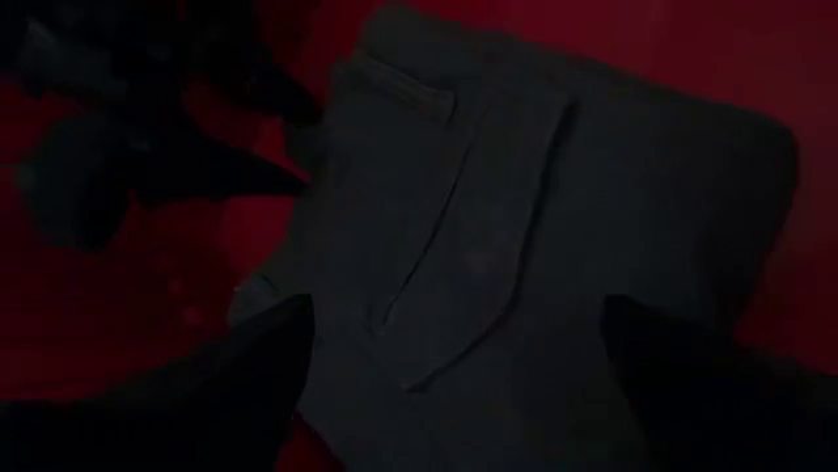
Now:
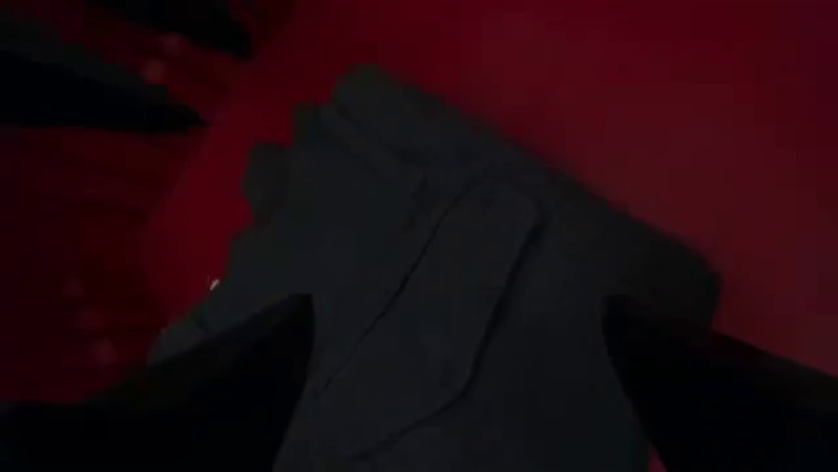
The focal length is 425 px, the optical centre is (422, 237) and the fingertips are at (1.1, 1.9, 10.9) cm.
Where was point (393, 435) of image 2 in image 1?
[449, 362]
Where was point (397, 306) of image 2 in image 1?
[444, 236]
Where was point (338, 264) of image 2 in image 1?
[388, 207]
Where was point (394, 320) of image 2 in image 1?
[443, 250]
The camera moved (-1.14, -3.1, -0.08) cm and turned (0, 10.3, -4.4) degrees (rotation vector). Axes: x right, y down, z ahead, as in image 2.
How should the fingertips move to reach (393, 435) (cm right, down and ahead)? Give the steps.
Same point in image 1: (449, 362)
Lens distortion: small
With the camera's turn undone = (449, 362) rotated by (0, -10.3, 4.4) degrees = (363, 362)
Shift in y = 362 - 435 = -73 px
Pixels from centre = 362 - 237 = 125 px
Depth = (focal length * move down - pixels from centre * move ahead) / shift = (425 * (-3.1) - 125 * (-0.08)) / (-73) = (-1317.5 - (-10)) / (-73) = -1307.5 / (-73) = 17.9 cm
Right of the camera = (x - centre x) * depth / focal length = (393 - 422) * 17.9 / 425 = -1.2 cm
Down from the camera = (y - centre y) * depth / focal length = (435 - 237) * 17.9 / 425 = 8.3 cm
Offset = (right, down, depth) - fingertips = (-1.2, 8.3, 17.9) - (1.1, 1.9, 10.9) = (-2.3, 6.4, 7.0) cm
Would the fingertips close on that exact spot? no
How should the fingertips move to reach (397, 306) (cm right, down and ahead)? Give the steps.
Same point in image 1: (444, 236)
Lens distortion: small
With the camera's turn undone = (444, 236) rotated by (0, -10.3, 4.4) degrees = (367, 235)
Shift in y = 235 - 306 = -71 px
Pixels from centre = 235 - 237 = -2 px
Depth = (focal length * move down - pixels from centre * move ahead) / shift = (425 * (-3.1) - (-2) * (-0.08)) / (-71) = (-1317.5 - 0.16) / (-71) = -1317.66 / (-71) = 18.6 cm
Right of the camera = (x - centre x) * depth / focal length = (397 - 422) * 18.6 / 425 = -1.1 cm
Down from the camera = (y - centre y) * depth / focal length = (306 - 237) * 18.6 / 425 = 3.0 cm
Offset = (right, down, depth) - fingertips = (-1.1, 3.0, 18.6) - (1.1, 1.9, 10.9) = (-2.2, 1.1, 7.7) cm
Would the fingertips close on that exact spot? no
